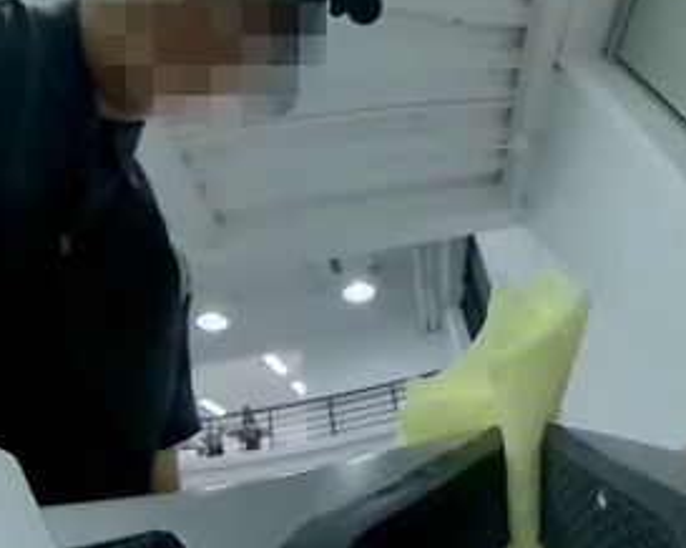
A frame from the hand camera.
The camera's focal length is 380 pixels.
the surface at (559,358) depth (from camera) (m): 0.10
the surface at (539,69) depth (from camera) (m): 1.50
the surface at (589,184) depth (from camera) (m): 1.41
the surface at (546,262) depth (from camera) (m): 2.08
